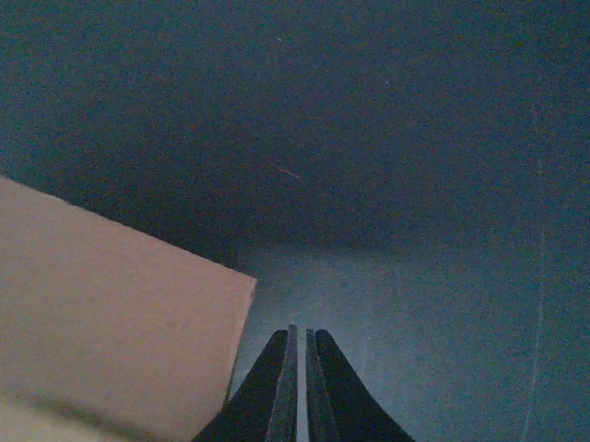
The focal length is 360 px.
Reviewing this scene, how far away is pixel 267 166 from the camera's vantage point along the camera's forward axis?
0.15 metres

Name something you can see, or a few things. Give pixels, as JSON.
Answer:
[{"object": "box panel", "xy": [112, 314]}]

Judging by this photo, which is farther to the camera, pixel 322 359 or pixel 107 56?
pixel 107 56

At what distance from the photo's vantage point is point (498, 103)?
14.1 cm

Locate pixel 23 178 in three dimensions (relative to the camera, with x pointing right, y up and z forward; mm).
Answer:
(-122, 20, 162)

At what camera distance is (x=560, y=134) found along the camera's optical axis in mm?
139

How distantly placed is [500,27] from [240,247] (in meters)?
0.14

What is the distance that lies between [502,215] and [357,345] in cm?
8.0

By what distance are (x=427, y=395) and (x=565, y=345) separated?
5.9 cm

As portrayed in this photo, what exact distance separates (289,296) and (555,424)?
0.12 metres

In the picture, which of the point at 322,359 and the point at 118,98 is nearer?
the point at 322,359

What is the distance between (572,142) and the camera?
139 millimetres

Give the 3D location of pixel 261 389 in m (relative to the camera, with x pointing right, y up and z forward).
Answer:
(-0.005, -0.029, 0.061)

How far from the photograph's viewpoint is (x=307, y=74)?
0.15m

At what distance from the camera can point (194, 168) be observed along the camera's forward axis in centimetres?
15.4

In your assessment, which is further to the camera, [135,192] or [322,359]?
[135,192]

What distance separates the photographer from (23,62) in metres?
0.16

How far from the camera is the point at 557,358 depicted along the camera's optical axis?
145 millimetres
